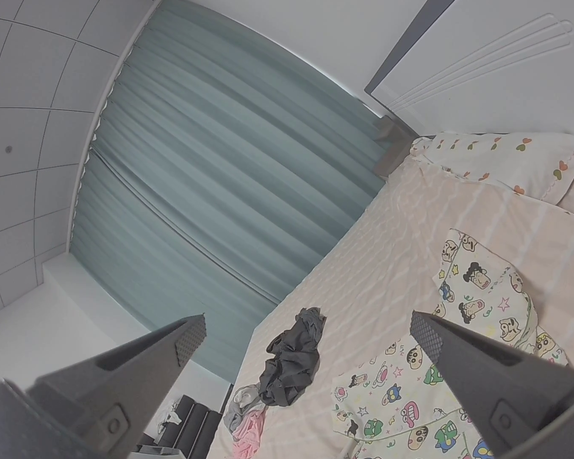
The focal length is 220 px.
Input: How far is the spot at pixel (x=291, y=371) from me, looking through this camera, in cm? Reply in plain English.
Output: Seen from the camera, the spot at pixel (x=291, y=371) lies at a depth of 71.7 cm.
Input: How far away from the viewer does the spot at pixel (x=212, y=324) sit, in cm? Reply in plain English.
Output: Along the camera's viewing axis, the spot at pixel (x=212, y=324) is 218.2 cm out.
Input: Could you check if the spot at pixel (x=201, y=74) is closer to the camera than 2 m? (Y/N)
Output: Y.
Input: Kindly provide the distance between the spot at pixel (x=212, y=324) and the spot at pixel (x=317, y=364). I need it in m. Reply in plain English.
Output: The segment joining the spot at pixel (x=212, y=324) and the spot at pixel (x=317, y=364) has a length of 1.761 m.
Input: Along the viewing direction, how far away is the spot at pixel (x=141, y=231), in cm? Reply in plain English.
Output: In this image, the depth of the spot at pixel (x=141, y=231) is roughly 195.6 cm.
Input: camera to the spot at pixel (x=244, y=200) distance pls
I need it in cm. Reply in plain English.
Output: From the lens, the spot at pixel (x=244, y=200) is about 169.4 cm away.
